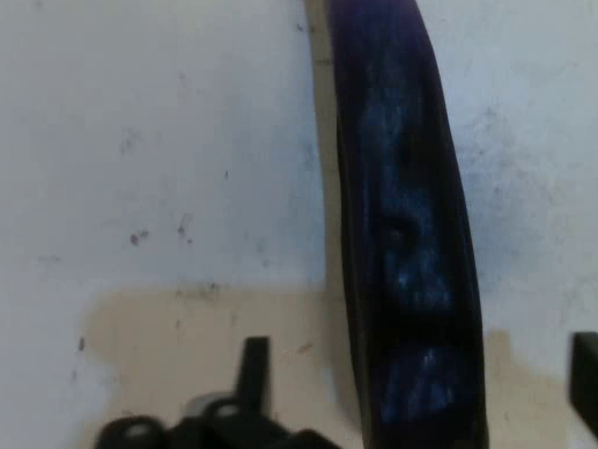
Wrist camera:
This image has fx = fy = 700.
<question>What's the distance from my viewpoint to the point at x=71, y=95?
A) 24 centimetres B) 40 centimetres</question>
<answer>A</answer>
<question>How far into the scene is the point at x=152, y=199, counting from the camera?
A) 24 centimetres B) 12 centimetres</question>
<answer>A</answer>
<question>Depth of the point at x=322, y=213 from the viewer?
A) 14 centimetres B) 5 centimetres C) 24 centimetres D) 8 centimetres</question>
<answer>C</answer>
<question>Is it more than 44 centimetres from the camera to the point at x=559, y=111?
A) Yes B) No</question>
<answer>B</answer>
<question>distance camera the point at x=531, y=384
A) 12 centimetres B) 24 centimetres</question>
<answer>B</answer>
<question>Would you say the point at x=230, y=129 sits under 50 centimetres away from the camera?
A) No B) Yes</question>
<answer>B</answer>
